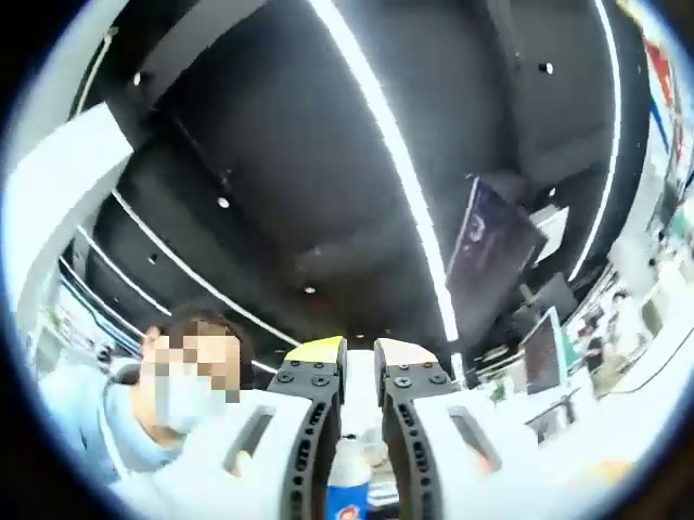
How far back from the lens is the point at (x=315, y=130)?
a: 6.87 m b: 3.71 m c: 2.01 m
c: 2.01 m
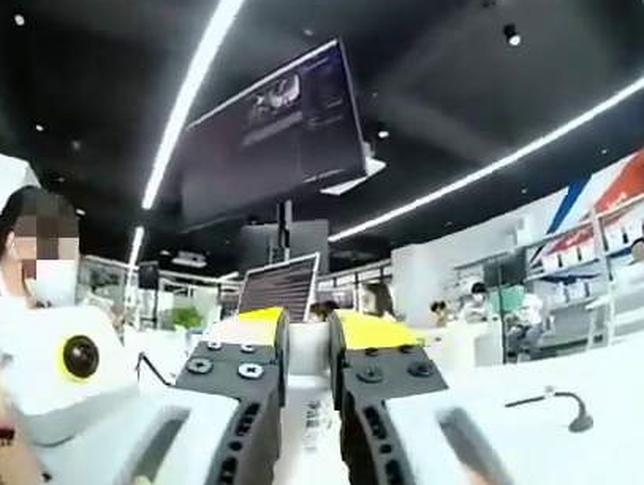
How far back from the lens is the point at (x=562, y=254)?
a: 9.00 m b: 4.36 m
b: 4.36 m
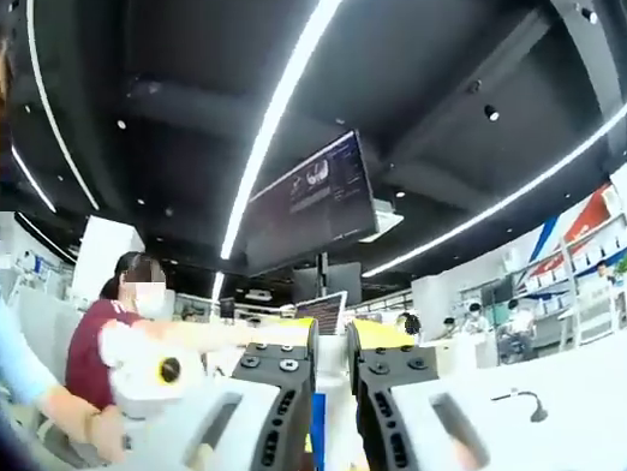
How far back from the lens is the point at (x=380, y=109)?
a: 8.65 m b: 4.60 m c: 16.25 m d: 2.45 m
d: 2.45 m
